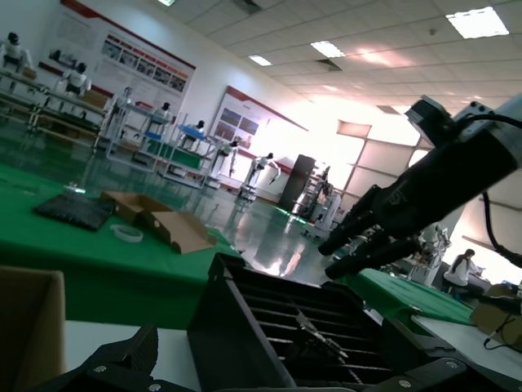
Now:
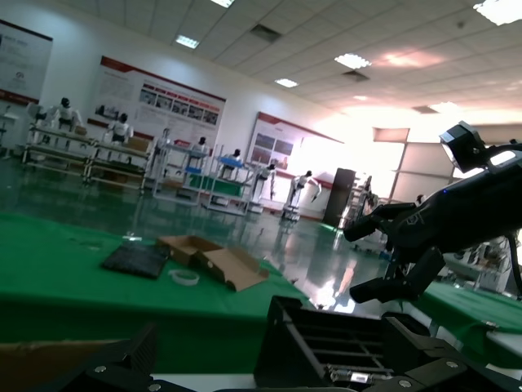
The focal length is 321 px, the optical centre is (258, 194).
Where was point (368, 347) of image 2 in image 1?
[303, 311]
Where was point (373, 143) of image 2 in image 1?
[336, 135]
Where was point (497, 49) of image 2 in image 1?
[460, 62]
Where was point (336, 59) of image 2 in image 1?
[312, 44]
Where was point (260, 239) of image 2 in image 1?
[214, 214]
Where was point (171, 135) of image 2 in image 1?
[133, 95]
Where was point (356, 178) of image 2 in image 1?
[315, 166]
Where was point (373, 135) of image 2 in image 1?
[337, 128]
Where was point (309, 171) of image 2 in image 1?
[271, 154]
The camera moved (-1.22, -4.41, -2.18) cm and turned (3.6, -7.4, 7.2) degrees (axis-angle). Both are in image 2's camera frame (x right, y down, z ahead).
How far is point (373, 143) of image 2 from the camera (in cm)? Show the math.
In image 1: (336, 135)
Lens distortion: small
Without the rotation = (336, 135) rotated by (-3.6, 7.4, -7.2) degrees = (373, 142)
Shift in y = 142 - 143 = -1 px, too small to triangulate
Depth: about 894.8 cm
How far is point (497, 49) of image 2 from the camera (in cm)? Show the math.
In image 1: (460, 62)
Lens distortion: small
Without the rotation = (460, 62) rotated by (-3.6, 7.4, -7.2) degrees = (498, 46)
Shift in y = 46 - 49 = -3 px, too small to triangulate
Depth: about 453.2 cm
